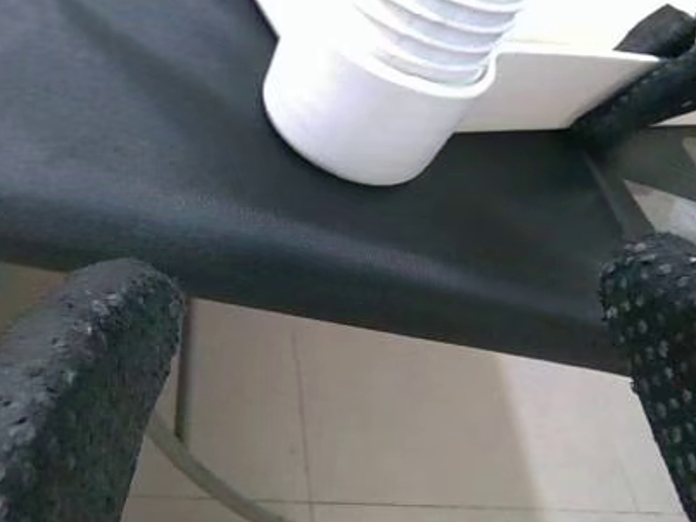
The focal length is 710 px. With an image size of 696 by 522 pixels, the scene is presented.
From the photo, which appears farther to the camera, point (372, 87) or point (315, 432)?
point (315, 432)

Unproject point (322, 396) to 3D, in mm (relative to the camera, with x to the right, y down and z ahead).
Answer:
(-35, 179, 944)

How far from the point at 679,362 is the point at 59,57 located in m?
0.211

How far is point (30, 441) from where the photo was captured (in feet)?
0.200

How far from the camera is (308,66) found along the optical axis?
0.214m

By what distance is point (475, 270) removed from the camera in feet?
0.806

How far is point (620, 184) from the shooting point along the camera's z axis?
1.029 feet

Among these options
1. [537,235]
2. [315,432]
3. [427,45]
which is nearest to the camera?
[427,45]

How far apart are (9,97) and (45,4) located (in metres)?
0.048

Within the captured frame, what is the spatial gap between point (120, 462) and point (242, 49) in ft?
0.689

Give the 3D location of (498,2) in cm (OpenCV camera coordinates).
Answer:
(4.1, -7.1, 18.9)

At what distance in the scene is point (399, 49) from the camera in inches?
7.73

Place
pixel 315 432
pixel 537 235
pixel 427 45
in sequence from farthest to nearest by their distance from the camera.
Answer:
pixel 315 432 → pixel 537 235 → pixel 427 45

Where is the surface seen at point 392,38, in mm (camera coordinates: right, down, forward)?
(13, -63, 195)

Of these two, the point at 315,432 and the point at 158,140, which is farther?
the point at 315,432

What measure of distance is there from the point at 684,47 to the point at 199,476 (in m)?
0.700

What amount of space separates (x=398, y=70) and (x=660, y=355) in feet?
0.437

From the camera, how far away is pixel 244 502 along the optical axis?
32.59 inches

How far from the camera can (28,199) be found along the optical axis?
199mm

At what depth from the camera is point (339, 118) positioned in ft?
0.718

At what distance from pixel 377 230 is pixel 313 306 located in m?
0.033

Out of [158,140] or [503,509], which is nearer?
[158,140]

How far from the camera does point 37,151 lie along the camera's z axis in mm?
204
